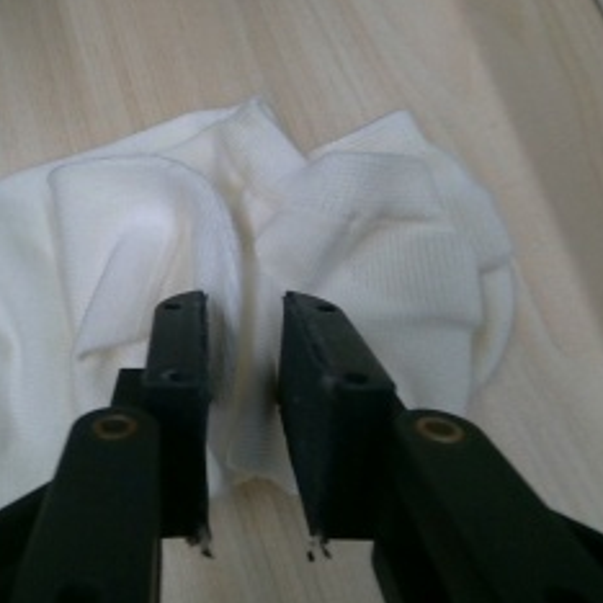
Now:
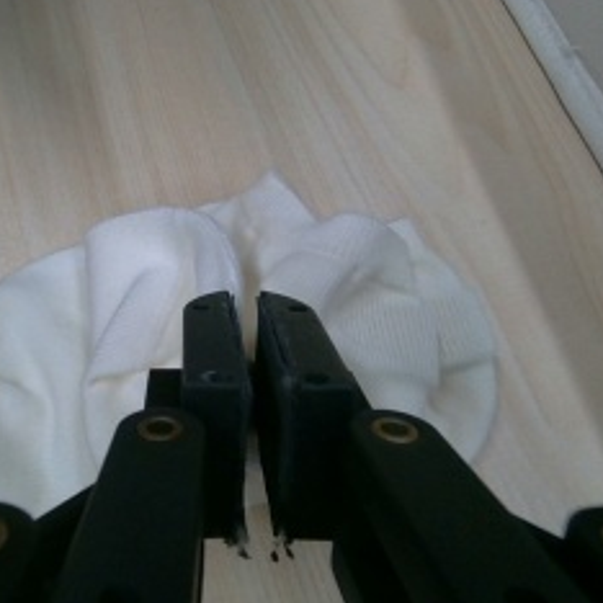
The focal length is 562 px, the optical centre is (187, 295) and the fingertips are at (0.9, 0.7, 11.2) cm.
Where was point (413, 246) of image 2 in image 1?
[413, 140]
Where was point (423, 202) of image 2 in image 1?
[425, 104]
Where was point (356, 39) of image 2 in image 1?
out of view
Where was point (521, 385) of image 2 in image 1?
[527, 303]
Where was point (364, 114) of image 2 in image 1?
[361, 5]
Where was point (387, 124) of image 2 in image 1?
[387, 16]
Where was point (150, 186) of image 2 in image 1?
[119, 91]
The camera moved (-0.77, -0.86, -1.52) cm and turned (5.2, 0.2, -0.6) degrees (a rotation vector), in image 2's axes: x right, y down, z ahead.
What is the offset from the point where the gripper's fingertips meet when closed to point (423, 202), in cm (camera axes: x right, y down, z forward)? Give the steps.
In image 1: (425, 104)
Lens distortion: small
Corrected for the turn = (425, 104) rotated by (-5.2, -0.2, 0.6) degrees = (418, 162)
Shift in y = 162 − 202 = -40 px
Pixels from centre = 162 − 295 = -133 px
Depth = (focal length × move down − pixels from centre × move ahead) / shift = (562 × (-0.86) − (-133) × (-1.52)) / (-40) = (-483.32 − 202.16) / (-40) = -685.48 / (-40) = 17.1 cm
Right of the camera = (x − centre x) × depth / focal length = (423 − 187) × 17.1 / 562 = 7.2 cm
Down from the camera = (y − centre y) × depth / focal length = (202 − 295) × 17.1 / 562 = -2.8 cm
Offset = (right, down, depth) − fingertips = (7.2, -2.8, 17.1) − (0.9, 0.7, 11.2) = (6.3, -3.5, 5.9) cm
Between the fingers? no
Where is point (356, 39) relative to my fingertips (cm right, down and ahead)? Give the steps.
In image 1: out of view, so can't triangulate
Depth by eye ≈ 19.1 cm
Right of the camera = (x − centre x) × depth / focal length = (356 − 187) × 19.1 / 562 = 5.7 cm
Down from the camera = (y − centre y) × depth / focal length = (39 − 295) × 19.1 / 562 = -8.7 cm
Offset = (right, down, depth) − fingertips = (5.7, -8.7, 19.1) − (0.9, 0.7, 11.2) = (4.8, -9.4, 7.9) cm
Between the fingers? no
